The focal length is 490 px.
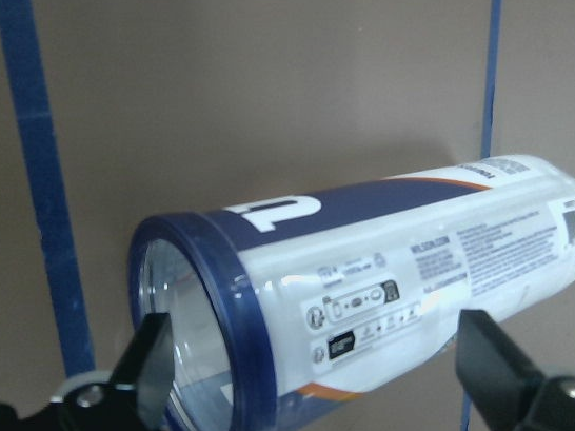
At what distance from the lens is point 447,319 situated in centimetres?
16.6

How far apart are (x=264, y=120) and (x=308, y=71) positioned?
29mm

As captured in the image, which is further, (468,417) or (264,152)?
(468,417)

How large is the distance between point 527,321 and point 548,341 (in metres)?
0.052

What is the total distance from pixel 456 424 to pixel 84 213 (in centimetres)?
30.3

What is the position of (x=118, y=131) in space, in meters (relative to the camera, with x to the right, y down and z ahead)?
(-0.057, -0.028, 0.164)

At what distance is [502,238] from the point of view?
0.188m

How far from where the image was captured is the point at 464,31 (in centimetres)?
26.1

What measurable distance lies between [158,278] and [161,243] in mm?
18

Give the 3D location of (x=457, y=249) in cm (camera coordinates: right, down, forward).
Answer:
(5.8, 1.2, 17.1)

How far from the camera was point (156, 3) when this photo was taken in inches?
6.37

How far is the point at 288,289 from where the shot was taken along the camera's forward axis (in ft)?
0.425

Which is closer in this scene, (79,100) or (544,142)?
(79,100)

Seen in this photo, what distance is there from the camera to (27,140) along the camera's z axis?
0.148 m

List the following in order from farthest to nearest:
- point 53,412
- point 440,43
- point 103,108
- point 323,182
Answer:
point 440,43, point 323,182, point 103,108, point 53,412

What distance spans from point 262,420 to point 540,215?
0.489 feet

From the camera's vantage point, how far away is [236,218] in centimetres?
14.3

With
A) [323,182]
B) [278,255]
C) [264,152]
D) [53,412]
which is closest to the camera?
[53,412]

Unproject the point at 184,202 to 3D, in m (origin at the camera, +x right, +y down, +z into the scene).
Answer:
(-0.039, -0.005, 0.185)

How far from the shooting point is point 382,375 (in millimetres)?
153

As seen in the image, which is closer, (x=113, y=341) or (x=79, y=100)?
(x=79, y=100)

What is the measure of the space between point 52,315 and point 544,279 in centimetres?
19.3

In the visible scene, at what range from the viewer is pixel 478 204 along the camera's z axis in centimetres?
19.1
